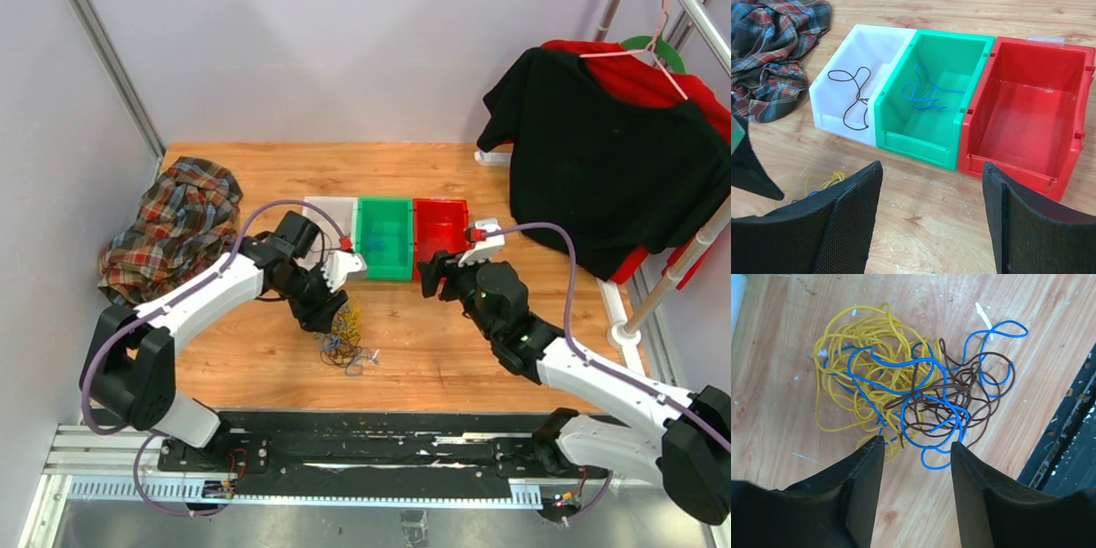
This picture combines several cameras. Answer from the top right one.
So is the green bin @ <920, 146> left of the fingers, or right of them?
Left.
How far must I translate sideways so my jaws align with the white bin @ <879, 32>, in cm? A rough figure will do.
Left by 10 cm.
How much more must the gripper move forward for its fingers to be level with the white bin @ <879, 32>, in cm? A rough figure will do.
30 cm.
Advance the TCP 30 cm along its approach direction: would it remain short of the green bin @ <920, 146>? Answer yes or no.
No.
